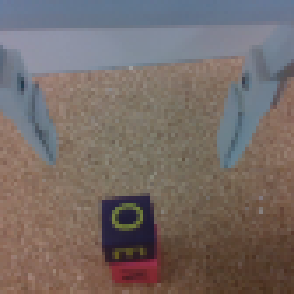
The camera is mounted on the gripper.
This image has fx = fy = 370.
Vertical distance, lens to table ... 284 mm
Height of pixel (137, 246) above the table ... 61 mm
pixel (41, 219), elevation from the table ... 0 mm
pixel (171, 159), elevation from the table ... 0 mm
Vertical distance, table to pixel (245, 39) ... 27 mm
